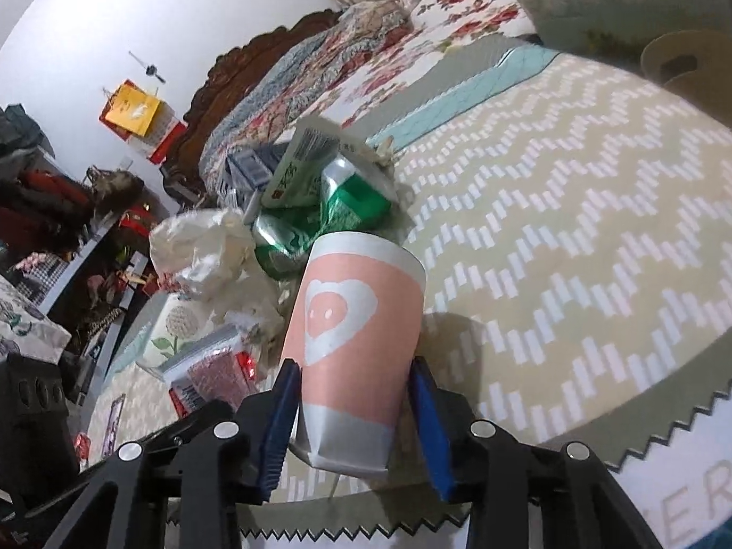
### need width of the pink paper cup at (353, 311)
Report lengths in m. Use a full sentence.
The real-world width of the pink paper cup at (353, 311) is close to 0.046 metres.

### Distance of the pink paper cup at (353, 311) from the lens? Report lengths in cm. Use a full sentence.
From where the picture was taken, the pink paper cup at (353, 311) is about 10.8 centimetres away.

